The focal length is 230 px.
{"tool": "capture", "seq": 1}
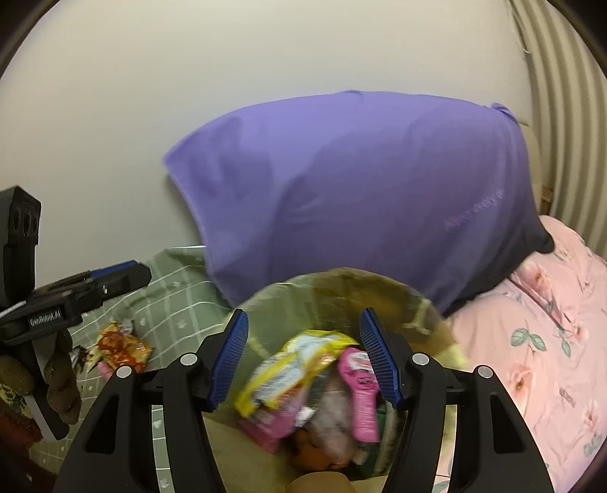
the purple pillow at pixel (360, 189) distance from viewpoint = 323 millimetres
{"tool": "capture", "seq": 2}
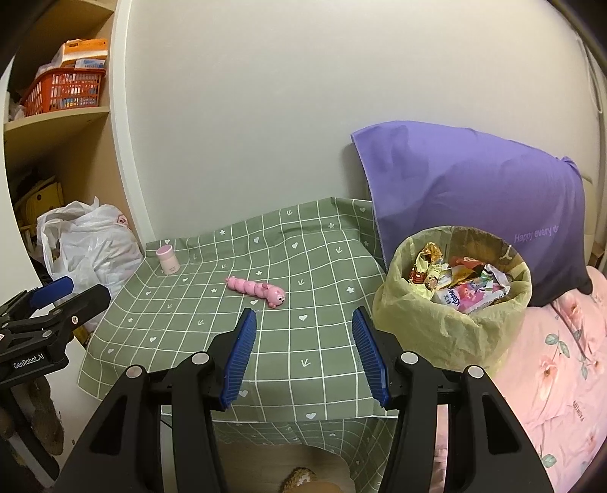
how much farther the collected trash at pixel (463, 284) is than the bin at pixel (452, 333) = 54 millimetres
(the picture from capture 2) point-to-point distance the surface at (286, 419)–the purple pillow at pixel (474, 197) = 582 millimetres
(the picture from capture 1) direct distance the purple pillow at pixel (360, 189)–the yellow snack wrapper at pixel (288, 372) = 258 millimetres
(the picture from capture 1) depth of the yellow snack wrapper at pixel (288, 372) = 184 millimetres
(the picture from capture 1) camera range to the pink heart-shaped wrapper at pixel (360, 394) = 166 millimetres
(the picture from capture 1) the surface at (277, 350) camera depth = 245 millimetres
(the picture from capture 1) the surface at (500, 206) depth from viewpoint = 440 millimetres
